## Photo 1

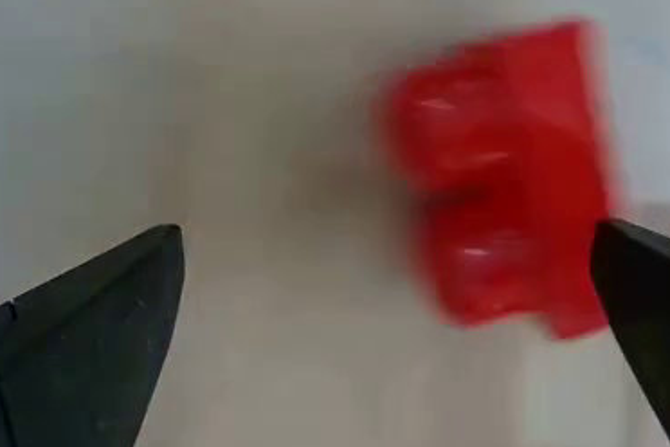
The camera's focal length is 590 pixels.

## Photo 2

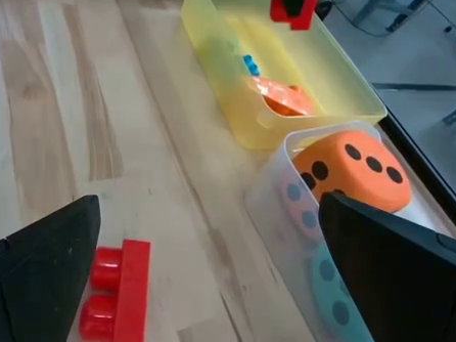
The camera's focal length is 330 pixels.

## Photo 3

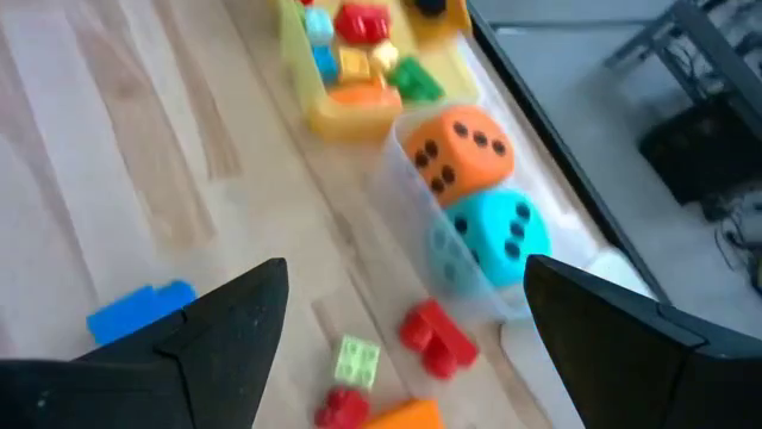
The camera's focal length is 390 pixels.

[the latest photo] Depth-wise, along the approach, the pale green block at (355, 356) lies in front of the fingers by fourteen centimetres.
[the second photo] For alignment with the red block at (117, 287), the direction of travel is left.
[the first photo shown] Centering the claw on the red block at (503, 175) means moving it two centimetres right and one centimetre up.
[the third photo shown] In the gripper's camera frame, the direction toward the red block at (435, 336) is down.
